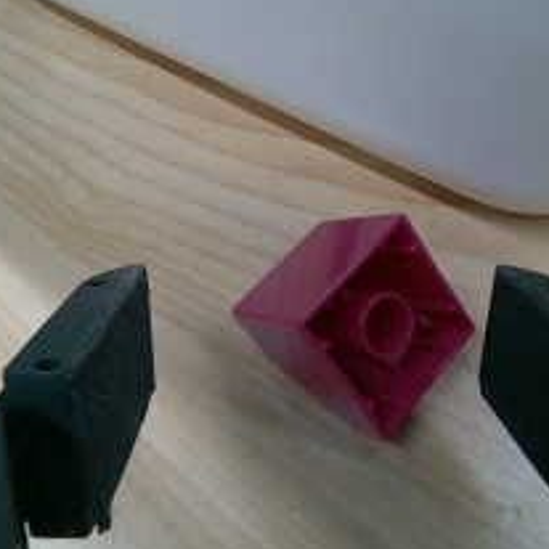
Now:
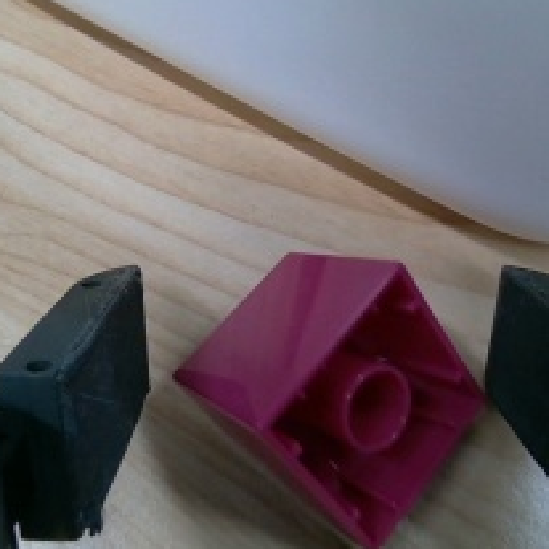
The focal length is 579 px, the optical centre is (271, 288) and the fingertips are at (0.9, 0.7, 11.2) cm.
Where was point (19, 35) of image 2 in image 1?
[103, 68]
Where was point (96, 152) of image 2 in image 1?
[166, 155]
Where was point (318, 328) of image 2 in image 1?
[339, 264]
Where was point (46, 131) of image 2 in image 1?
[126, 140]
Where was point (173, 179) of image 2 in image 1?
[228, 174]
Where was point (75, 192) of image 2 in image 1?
[150, 186]
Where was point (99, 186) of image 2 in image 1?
[169, 181]
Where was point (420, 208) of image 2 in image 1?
[428, 192]
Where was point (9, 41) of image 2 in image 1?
[95, 72]
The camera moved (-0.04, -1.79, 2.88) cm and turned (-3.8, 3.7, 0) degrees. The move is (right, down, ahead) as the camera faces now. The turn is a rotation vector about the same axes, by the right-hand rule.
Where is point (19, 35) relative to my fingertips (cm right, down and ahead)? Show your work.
Match in image 1: (103, 68)
Lens distortion: small
With the camera's turn undone = (103, 68) rotated by (3.8, -3.7, 0) degrees = (56, 17)
Parallax in x = 56 - 19 = 37 px
Pixels from centre = 56 - 271 = -215 px
Depth = (focal length · move right - pixels from centre · move ahead) / parallax = (579 · (-0.04) - (-215) · 2.88) / 37 = (-23.16 - (-619.2)) / 37 = 596.04 / 37 = 16.1 cm
Right of the camera = (x - centre x) · depth / focal length = (19 - 271) · 16.1 / 579 = -7.0 cm
Down from the camera = (y - centre y) · depth / focal length = (35 - 288) · 16.1 / 579 = -7.0 cm
From the fingertips = (right, down, depth) - fingertips = (-7.0, -7.0, 16.1) - (0.9, 0.7, 11.2) = (-7.9, -7.7, 4.9) cm
Between the fingers? no
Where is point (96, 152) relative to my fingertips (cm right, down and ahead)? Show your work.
Match in image 1: (166, 155)
Lens distortion: small
With the camera's turn undone = (166, 155) rotated by (3.8, -3.7, 0) degrees = (125, 112)
Parallax in y = 112 - 152 = -40 px
Pixels from centre = 112 - 288 = -176 px
Depth = (focal length · move down - pixels from centre · move ahead) / parallax = (579 · (-1.79) - (-176) · 2.88) / (-40) = (-1036.41 - (-506.88)) / (-40) = -529.53 / (-40) = 13.2 cm
Right of the camera = (x - centre x) · depth / focal length = (96 - 271) · 13.2 / 579 = -4.0 cm
Down from the camera = (y - centre y) · depth / focal length = (152 - 288) · 13.2 / 579 = -3.1 cm
From the fingertips = (right, down, depth) - fingertips = (-4.0, -3.1, 13.2) - (0.9, 0.7, 11.2) = (-4.9, -3.8, 2.0) cm
Between the fingers? no
